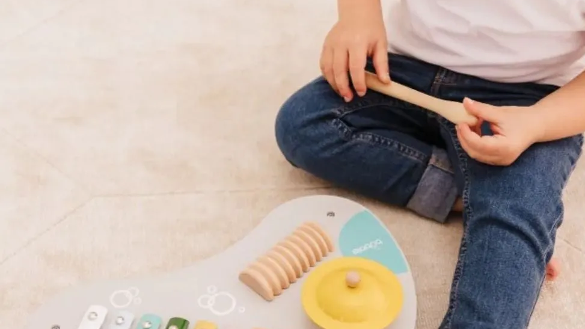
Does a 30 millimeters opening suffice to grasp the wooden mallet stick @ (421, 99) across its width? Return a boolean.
true
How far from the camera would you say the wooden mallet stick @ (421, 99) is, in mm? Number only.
1157
